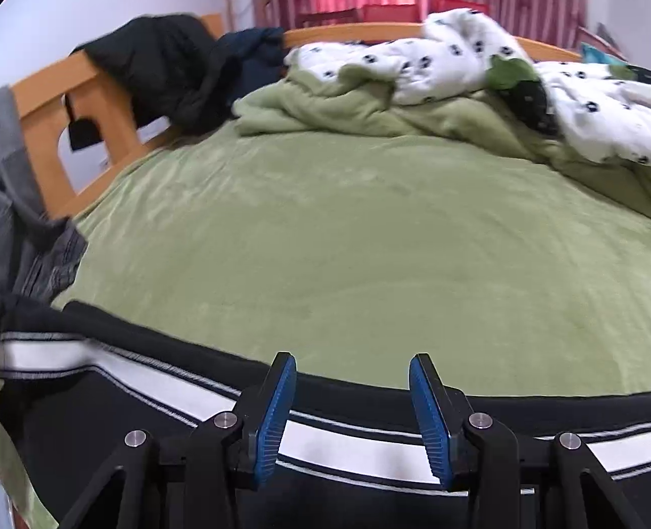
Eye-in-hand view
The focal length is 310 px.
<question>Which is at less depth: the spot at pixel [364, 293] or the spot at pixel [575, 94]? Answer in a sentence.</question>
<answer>Comparing the spot at pixel [364, 293] and the spot at pixel [575, 94], the smaller distance from the camera belongs to the spot at pixel [364, 293].</answer>
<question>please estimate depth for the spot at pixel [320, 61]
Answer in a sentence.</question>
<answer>Seen from the camera, the spot at pixel [320, 61] lies at a depth of 683 mm.</answer>
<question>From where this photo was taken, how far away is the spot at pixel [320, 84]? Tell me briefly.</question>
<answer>The depth of the spot at pixel [320, 84] is 623 mm.</answer>
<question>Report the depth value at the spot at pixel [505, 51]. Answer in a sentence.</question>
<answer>The picture puts the spot at pixel [505, 51] at a depth of 435 mm.</answer>
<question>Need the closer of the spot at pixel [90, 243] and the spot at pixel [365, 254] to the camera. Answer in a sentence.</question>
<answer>Comparing the spot at pixel [90, 243] with the spot at pixel [365, 254], the nearer to the camera is the spot at pixel [365, 254].</answer>
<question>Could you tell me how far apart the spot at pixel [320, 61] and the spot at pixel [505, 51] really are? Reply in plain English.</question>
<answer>Straight-line distance, the spot at pixel [320, 61] to the spot at pixel [505, 51]: 451 mm.</answer>
